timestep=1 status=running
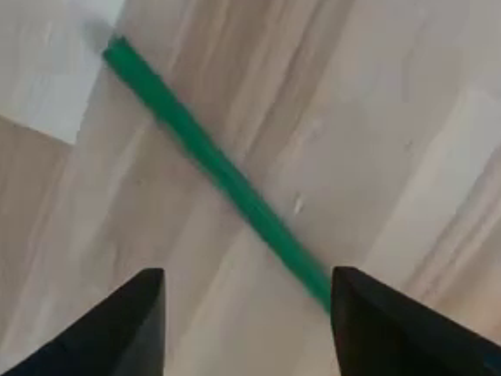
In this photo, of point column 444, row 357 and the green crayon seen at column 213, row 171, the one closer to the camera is point column 444, row 357.
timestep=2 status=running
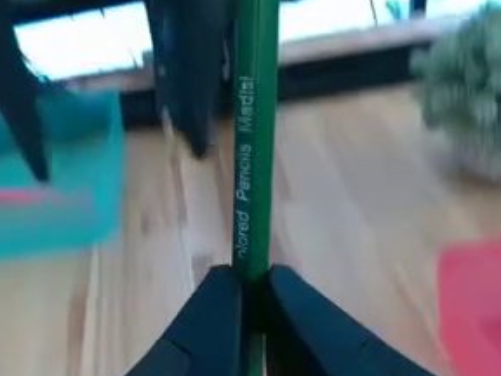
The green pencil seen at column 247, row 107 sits 9.4 cm from the camera.
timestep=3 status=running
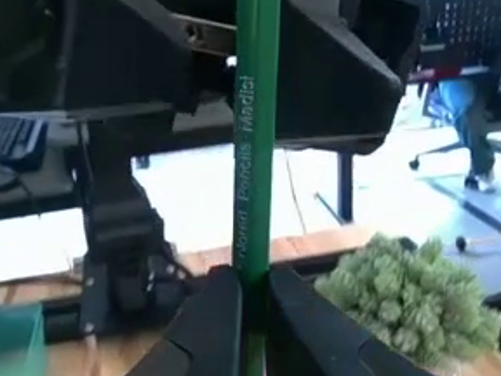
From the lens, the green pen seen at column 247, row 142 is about 9.8 cm away.
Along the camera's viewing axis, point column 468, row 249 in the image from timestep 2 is 37.9 cm out.
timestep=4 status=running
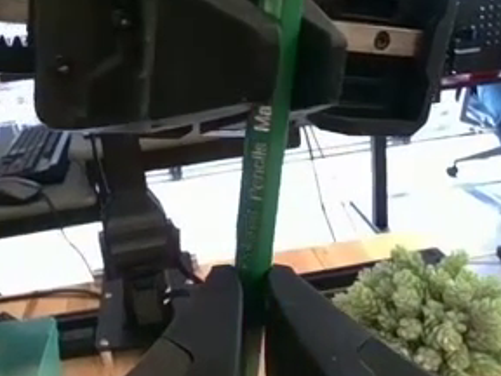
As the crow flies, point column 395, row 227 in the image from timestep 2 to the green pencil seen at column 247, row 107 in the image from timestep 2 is 41.3 cm.
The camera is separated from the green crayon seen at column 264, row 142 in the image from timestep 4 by 10.1 cm.
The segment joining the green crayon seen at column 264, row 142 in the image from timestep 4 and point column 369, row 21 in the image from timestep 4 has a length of 6.8 cm.
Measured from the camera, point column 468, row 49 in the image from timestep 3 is 242.0 cm away.
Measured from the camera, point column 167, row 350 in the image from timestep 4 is 7.1 cm away.
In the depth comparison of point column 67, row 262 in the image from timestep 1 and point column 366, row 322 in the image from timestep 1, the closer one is point column 366, row 322 in the image from timestep 1.
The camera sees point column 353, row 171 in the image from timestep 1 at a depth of 15.8 cm.
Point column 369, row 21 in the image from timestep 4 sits 15.2 cm from the camera.
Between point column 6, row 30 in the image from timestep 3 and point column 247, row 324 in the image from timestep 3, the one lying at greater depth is point column 6, row 30 in the image from timestep 3.
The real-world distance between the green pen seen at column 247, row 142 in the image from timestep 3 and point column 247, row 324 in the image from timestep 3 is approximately 3.1 cm.
